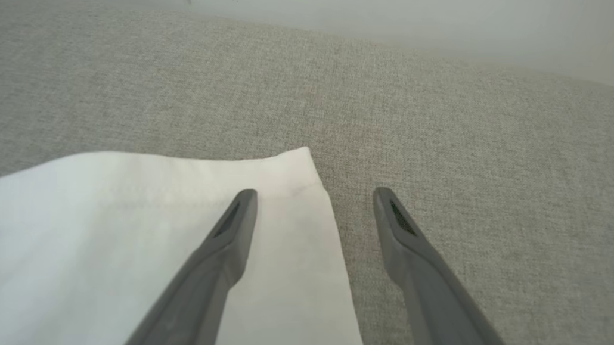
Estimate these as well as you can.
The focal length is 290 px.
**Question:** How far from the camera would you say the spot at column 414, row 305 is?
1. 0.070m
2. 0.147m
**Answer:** 1

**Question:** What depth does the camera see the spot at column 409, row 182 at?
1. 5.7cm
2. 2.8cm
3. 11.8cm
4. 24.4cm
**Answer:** 3

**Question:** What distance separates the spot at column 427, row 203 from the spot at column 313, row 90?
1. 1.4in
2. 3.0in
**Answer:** 2

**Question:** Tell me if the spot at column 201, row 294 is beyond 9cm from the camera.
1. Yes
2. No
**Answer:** 2

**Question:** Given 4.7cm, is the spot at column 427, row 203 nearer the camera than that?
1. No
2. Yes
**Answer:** 1

